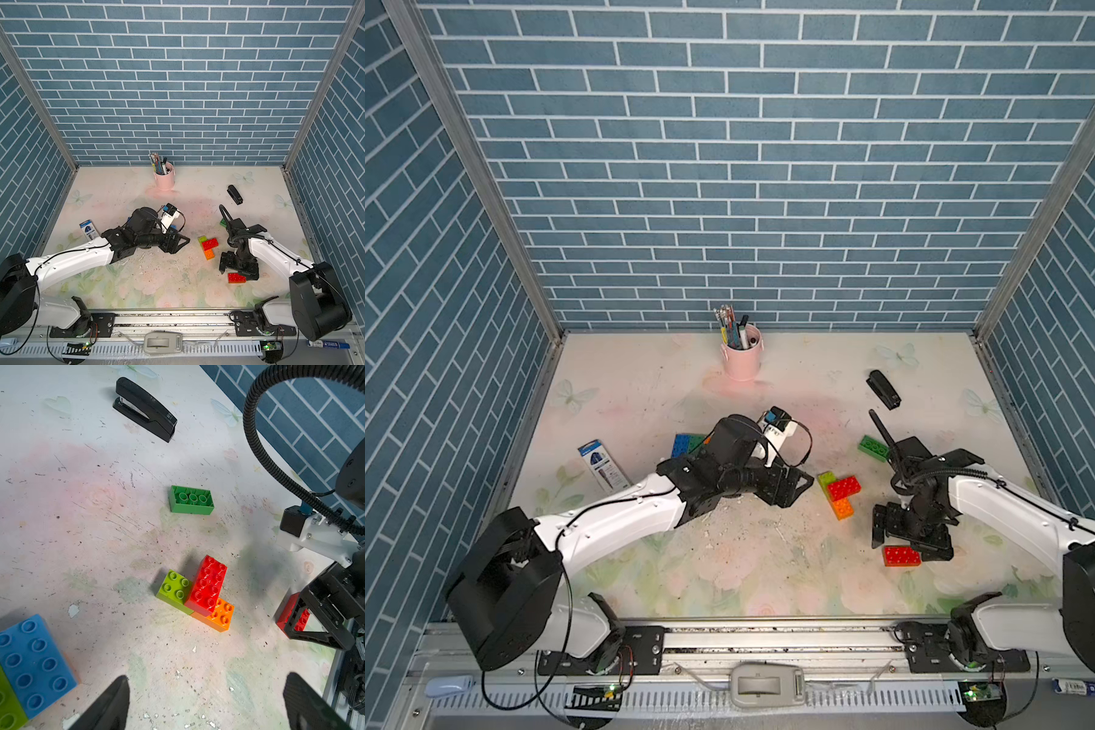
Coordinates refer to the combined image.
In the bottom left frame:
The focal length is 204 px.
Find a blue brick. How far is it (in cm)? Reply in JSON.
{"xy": [29, 665], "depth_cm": 15.2}
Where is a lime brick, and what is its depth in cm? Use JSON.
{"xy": [174, 585], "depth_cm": 24.3}
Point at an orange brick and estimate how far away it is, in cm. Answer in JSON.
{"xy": [218, 616], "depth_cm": 25.1}
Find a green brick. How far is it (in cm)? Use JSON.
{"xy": [192, 500], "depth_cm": 30.1}
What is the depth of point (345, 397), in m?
0.428
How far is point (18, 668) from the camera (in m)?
0.149
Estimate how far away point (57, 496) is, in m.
0.245
